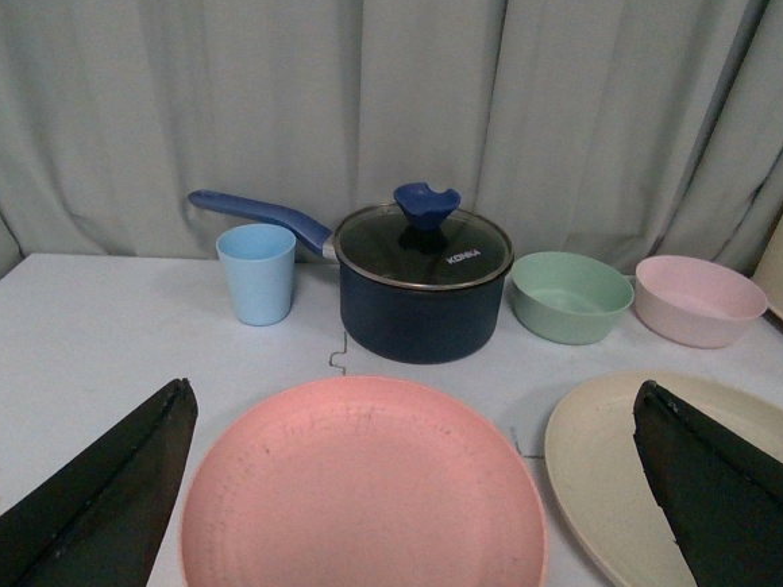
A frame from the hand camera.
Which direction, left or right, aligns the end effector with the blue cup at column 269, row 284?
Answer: Left, I think.
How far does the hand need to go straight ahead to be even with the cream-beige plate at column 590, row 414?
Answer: 24.0 centimeters.
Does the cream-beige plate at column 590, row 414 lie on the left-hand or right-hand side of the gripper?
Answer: Right, no doubt.
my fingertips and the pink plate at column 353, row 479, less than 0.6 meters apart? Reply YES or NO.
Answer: YES.
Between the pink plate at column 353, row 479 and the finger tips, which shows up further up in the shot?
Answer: In the shot, the finger tips appear further up.
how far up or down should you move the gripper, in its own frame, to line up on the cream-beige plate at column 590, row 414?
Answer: Move the gripper 24.9 centimeters down.
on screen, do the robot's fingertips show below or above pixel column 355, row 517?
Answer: In the picture, the robot's fingertips are above pixel column 355, row 517.
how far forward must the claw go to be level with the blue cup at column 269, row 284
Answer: That'd be 36.8 centimeters.
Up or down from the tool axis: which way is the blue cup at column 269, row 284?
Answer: Move the gripper down.
